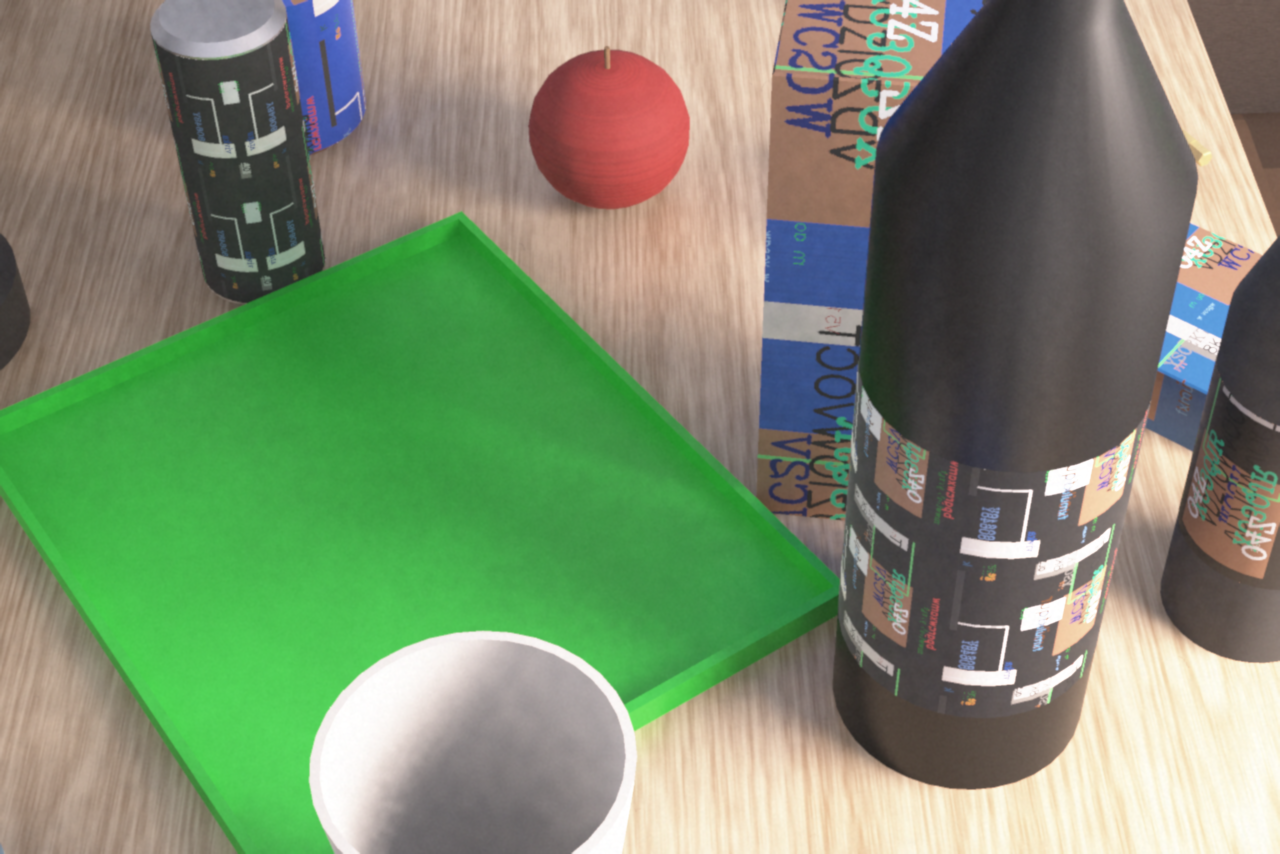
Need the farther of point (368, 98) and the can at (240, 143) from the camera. point (368, 98)
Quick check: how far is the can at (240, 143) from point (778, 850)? 13.9 inches
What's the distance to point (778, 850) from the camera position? 26.9 inches
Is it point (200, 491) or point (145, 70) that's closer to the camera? point (200, 491)
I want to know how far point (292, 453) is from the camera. 32.1 inches
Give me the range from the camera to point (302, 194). 33.6 inches
